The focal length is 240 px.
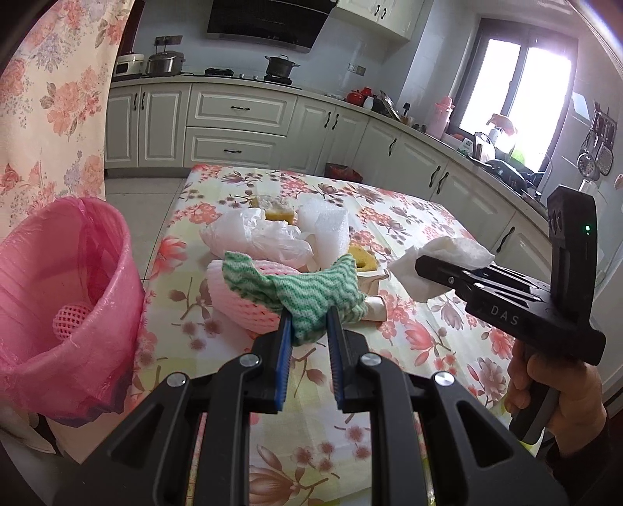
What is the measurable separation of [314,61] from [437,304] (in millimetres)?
2171

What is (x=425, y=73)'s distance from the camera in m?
1.43

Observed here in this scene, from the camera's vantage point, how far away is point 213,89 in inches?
47.08

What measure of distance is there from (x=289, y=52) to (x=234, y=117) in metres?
0.86

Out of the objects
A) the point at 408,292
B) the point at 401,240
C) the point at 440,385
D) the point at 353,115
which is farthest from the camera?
the point at 353,115

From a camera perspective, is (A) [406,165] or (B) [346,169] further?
(B) [346,169]

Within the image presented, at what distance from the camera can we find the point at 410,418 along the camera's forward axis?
5.0 centimetres

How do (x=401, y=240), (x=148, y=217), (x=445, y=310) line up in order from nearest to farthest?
(x=445, y=310), (x=401, y=240), (x=148, y=217)

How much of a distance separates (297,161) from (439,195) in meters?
1.09

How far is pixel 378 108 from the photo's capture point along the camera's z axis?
1.55 meters

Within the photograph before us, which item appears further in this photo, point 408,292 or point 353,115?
point 353,115

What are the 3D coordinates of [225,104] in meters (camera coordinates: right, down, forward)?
(-0.563, -1.007, 1.294)

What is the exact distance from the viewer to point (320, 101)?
1.43 meters

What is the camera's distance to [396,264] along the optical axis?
206mm

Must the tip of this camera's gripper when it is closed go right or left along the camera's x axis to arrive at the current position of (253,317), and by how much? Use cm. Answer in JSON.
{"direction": "left", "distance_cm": 5.1}

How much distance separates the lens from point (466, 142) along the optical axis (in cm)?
132.1

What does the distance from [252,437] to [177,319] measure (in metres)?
0.14

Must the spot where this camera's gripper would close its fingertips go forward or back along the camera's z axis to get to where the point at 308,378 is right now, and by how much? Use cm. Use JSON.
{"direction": "forward", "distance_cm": 8.2}

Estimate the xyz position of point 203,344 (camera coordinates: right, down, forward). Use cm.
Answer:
(-10.4, 8.6, 20.7)

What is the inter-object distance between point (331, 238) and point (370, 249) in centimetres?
16.4

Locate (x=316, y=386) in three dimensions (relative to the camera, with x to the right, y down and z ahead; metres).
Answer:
(0.007, 0.126, 0.209)

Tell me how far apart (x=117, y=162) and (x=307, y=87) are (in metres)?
1.69

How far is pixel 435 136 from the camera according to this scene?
1530 millimetres

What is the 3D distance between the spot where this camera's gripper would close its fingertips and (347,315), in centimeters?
2.1

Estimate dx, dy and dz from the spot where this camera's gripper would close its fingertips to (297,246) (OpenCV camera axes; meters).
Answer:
(-0.013, -0.045, 0.118)

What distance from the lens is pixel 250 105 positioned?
4.413ft

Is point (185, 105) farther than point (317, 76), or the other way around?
point (317, 76)
